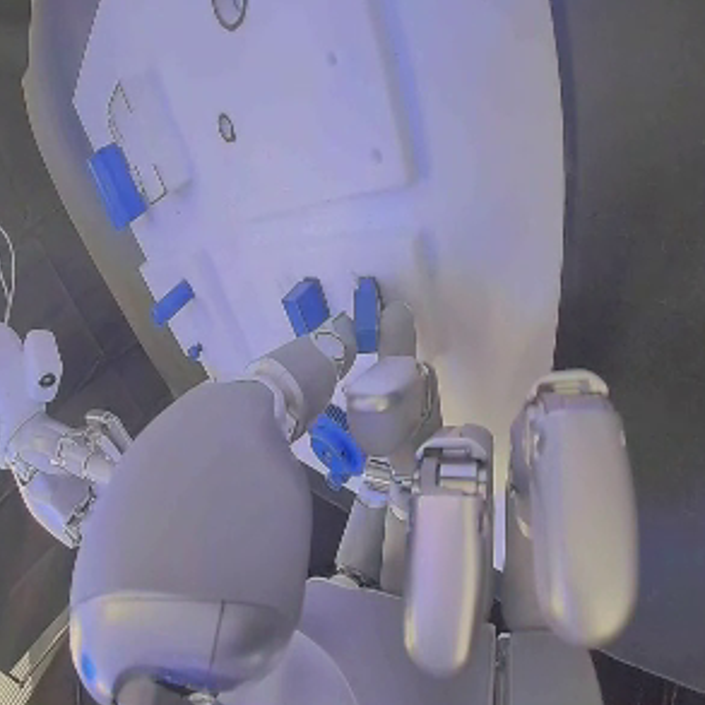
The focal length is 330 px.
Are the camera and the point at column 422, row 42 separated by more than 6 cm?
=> yes
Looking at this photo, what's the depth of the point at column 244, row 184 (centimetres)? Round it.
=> I'd say 16 cm.
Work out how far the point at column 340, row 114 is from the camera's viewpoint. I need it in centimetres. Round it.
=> It's roughly 11 cm from the lens.
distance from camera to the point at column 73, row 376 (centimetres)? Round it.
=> 85 cm or so.
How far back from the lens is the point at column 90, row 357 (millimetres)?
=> Roughly 899 mm.
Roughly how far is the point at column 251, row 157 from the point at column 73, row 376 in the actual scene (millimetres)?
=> Around 1135 mm, point to point.
